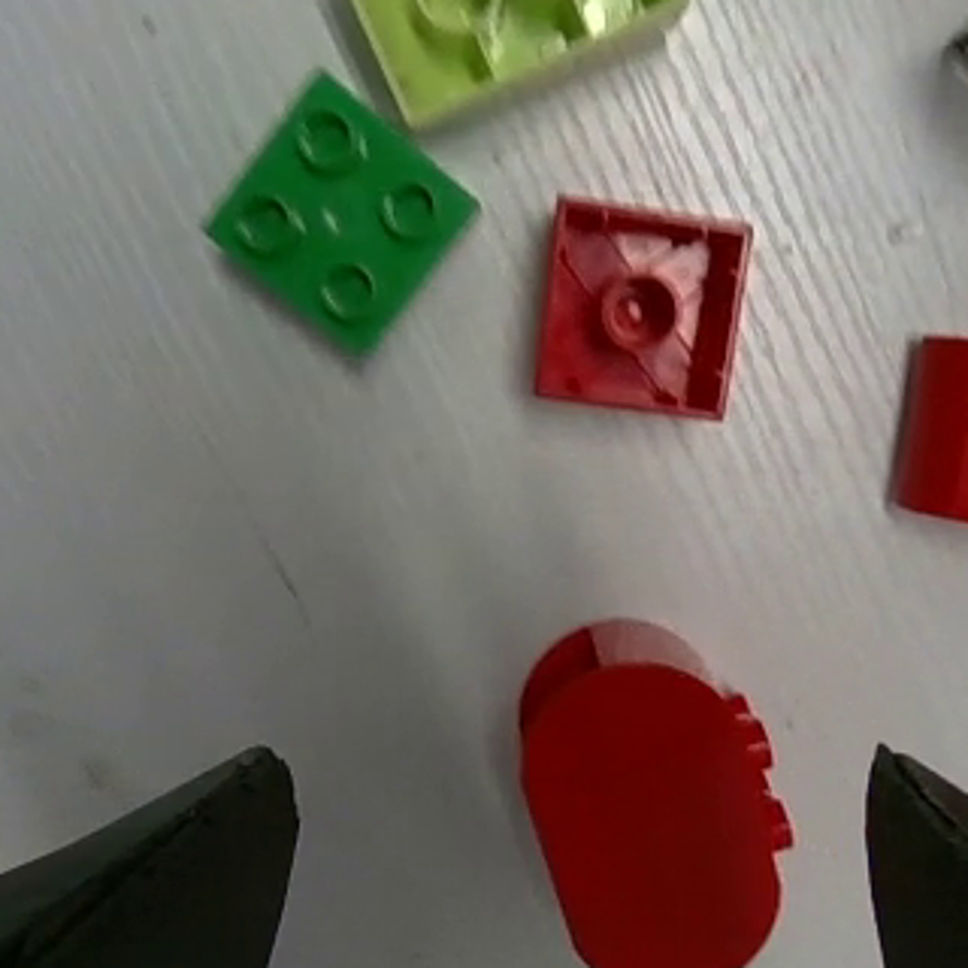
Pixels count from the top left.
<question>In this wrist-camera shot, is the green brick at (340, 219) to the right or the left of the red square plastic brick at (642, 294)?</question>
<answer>Left</answer>
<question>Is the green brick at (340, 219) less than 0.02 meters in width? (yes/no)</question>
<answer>No</answer>
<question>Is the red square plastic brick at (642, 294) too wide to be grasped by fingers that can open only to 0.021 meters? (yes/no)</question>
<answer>Yes</answer>
